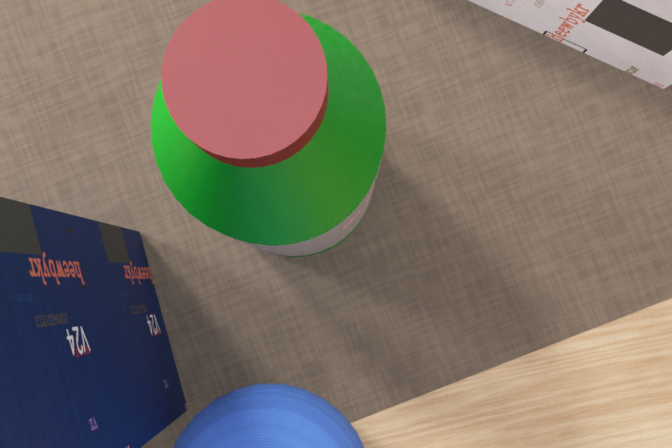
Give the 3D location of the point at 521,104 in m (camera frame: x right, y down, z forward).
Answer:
(0.067, -0.043, 0.339)

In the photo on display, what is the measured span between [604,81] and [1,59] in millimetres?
220

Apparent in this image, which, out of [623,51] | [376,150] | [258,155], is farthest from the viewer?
[623,51]

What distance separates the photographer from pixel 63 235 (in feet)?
0.787

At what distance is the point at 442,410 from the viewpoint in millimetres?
333

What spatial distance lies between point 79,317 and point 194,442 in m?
0.067

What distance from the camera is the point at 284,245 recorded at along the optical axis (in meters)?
0.235

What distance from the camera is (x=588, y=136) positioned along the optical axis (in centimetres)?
33.8

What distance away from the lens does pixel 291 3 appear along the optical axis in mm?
342

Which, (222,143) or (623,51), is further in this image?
(623,51)

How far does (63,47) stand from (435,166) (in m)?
0.143

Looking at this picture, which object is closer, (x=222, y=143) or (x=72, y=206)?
(x=222, y=143)

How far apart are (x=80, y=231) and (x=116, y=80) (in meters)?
0.101

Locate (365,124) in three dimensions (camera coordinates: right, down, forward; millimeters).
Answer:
(6, -22, 208)

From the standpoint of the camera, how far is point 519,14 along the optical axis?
1.087 feet

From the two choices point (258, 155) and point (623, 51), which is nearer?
point (258, 155)

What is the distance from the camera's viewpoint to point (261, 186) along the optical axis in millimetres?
194

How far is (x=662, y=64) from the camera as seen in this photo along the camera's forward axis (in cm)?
31.6

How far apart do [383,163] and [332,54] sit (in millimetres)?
139

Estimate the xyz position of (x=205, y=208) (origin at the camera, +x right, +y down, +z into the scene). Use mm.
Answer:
(-30, -3, 211)

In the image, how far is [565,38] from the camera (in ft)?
1.096

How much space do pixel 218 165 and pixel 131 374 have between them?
0.102m

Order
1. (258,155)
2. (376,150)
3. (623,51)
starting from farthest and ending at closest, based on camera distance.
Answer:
(623,51) > (376,150) > (258,155)
